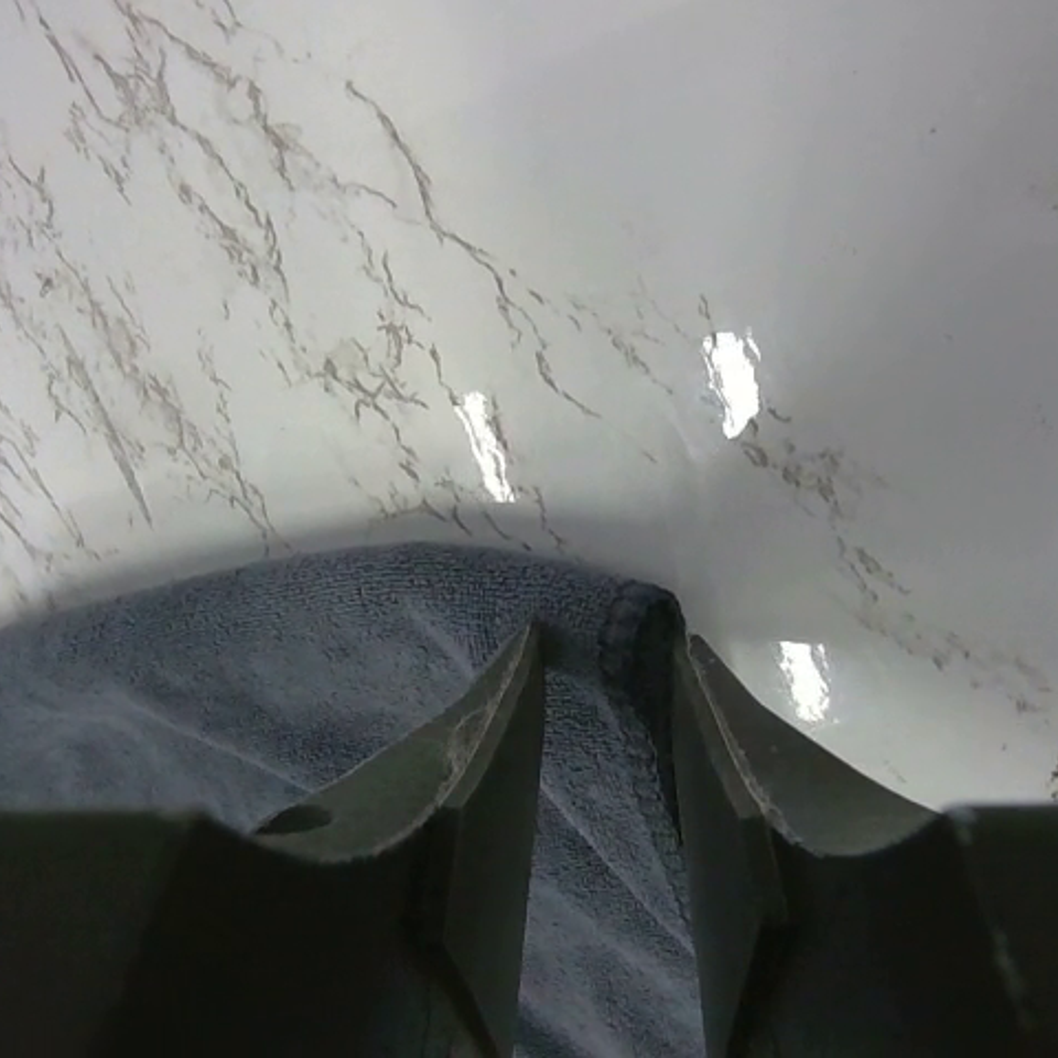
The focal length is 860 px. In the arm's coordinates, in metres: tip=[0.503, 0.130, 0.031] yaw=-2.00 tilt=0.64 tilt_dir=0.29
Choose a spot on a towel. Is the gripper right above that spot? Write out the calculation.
Towel: pixel (219, 693)
Going straight down, the gripper lands at: (604, 651)
Gap right in the image: about -0.107 m
Gap up in the image: about -0.041 m
Image right, in the arm's axes = (cos(yaw), sin(yaw)) = (cos(-2.00), sin(-2.00)) = (-0.416, -0.909)
Image up, in the arm's axes = (-sin(yaw), cos(yaw)) = (0.909, -0.416)
Move = gap right * image right + gap up * image up = -0.107 * (-0.416, -0.909) + (-0.041) * (0.909, -0.416) = (0.007, 0.114) m
New position = tip + move = (0.503, 0.130) + (0.007, 0.114) = (0.510, 0.244) m
Length of the move = sqrt(0.007^2 + 0.114^2) = 0.114 m
Lined up (within 0.02 m)? 0.114 >= 0.02, so no
